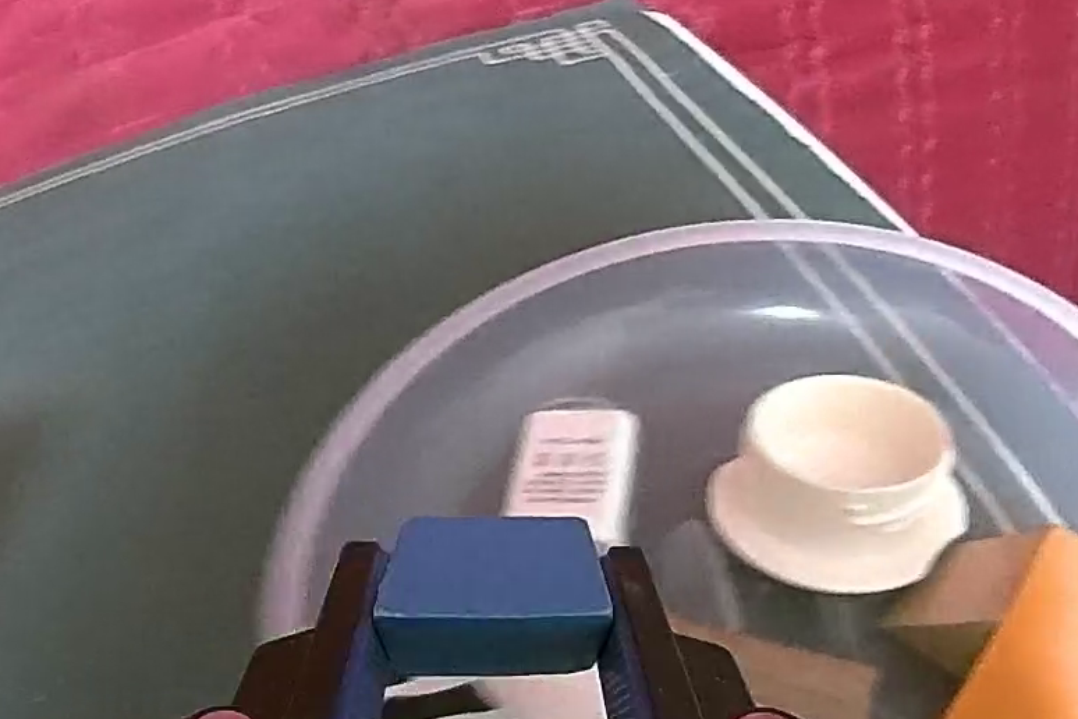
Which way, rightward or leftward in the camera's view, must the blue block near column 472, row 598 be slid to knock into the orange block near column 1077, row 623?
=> Rightward.
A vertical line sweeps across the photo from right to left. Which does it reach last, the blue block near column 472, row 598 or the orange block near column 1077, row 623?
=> The blue block.
